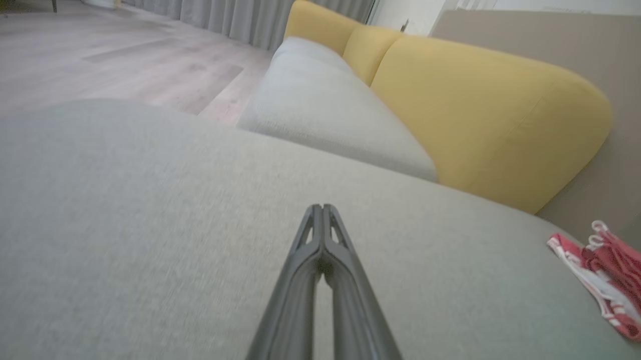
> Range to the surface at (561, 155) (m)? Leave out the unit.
0.588
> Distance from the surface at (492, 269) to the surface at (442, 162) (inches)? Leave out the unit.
20.1
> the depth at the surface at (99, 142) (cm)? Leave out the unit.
26.0
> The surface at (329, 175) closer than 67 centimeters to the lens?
Yep.
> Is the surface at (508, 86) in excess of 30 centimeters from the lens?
Yep.
